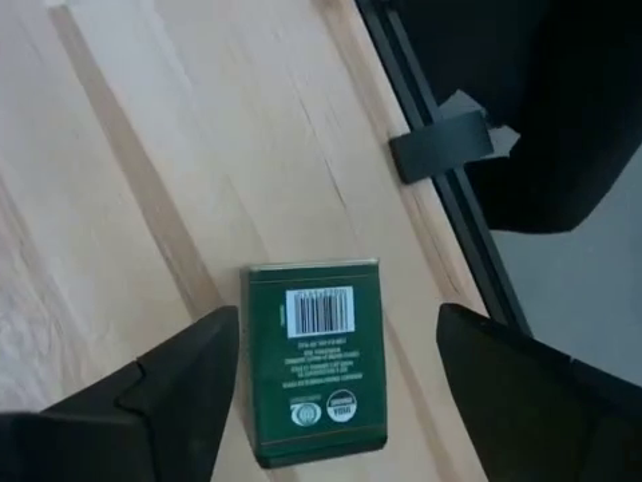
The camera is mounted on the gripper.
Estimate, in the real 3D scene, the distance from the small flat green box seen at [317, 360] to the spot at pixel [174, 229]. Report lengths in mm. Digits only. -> 84
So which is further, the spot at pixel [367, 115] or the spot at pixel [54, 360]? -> spot at pixel [367, 115]
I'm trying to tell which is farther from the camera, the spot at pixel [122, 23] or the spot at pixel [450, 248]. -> spot at pixel [450, 248]
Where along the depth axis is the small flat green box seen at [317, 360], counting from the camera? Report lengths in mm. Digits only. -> 175
